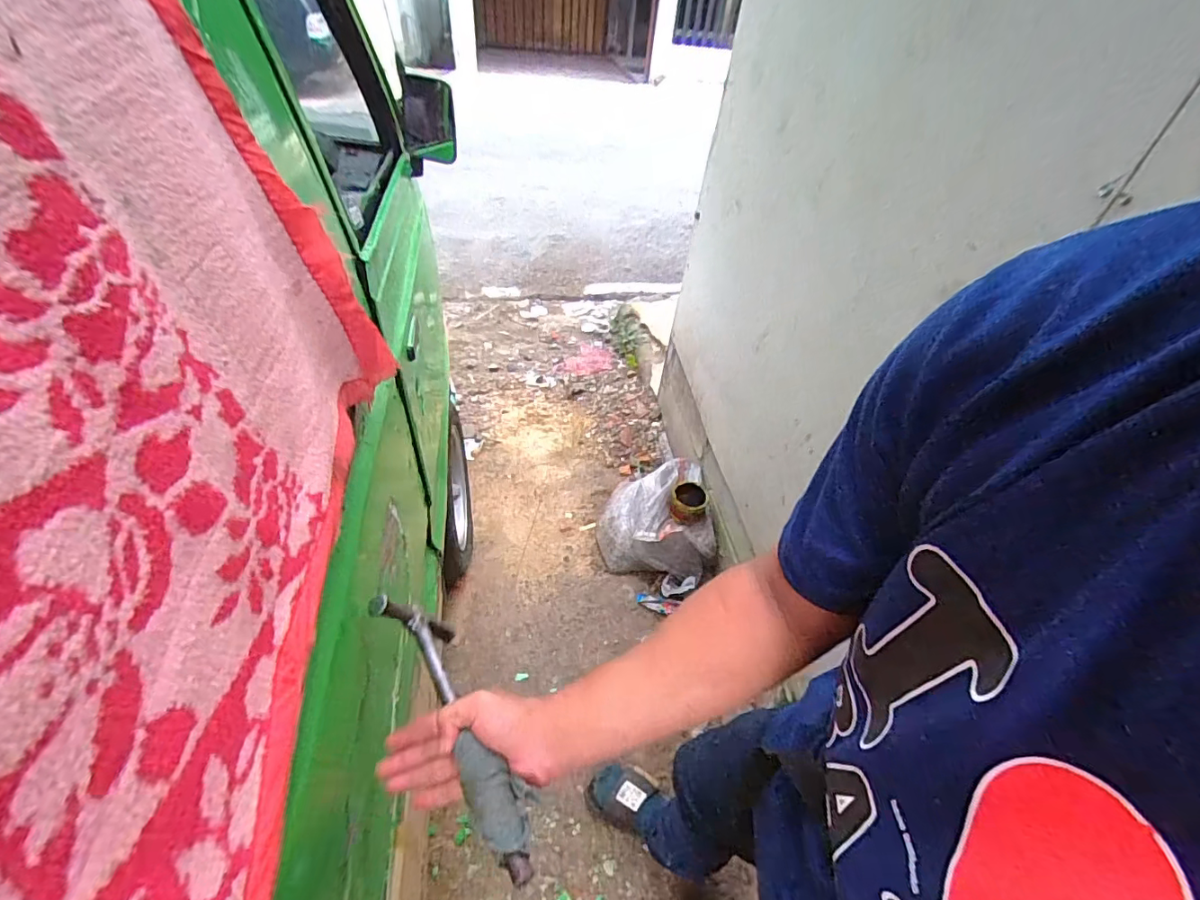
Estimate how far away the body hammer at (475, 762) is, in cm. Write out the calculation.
Opposite edges: (382, 594), (522, 886)
Real size parallel to the image plane ≈ 26.9 cm
Size in pixels = √((522 - 382)² + (886 - 594)²) = 324 px
Focal length ≈ 510 px
Depth = focal length · real size / size in pixels = 510 · 26.9 / 324 = 42.3 cm
